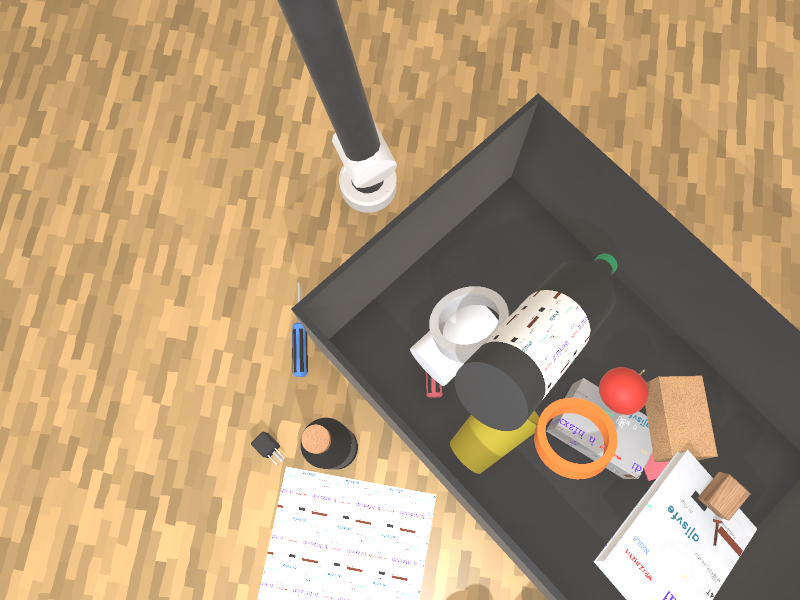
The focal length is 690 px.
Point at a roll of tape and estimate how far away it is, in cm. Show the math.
Position in the image: (456, 304)
Edge pixels: (437, 346), (492, 291)
Size in pixels = √((492 - 437)² + (346 - 291)²) = 78 px
Actual size ≈ 9.9 cm
Distance = focal length × actual size / size in pixels = 690 × 9.9 / 78 = 87.6 cm
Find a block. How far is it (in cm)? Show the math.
Position in the image: (724, 495)
Edge pixels: (712, 510), (736, 480)
Size in pixels = √((736 - 712)² + (510 - 480)²) = 38 px
Actual size ≈ 4.4 cm
Distance = focal length × actual size / size in pixels = 690 × 4.4 / 38 = 79.9 cm
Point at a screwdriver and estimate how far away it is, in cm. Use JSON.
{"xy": [299, 346], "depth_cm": 96.8}
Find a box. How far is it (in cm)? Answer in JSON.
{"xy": [592, 437], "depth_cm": 88.7}
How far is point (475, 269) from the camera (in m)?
1.012
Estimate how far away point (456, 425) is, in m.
0.956
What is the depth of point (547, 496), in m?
0.932
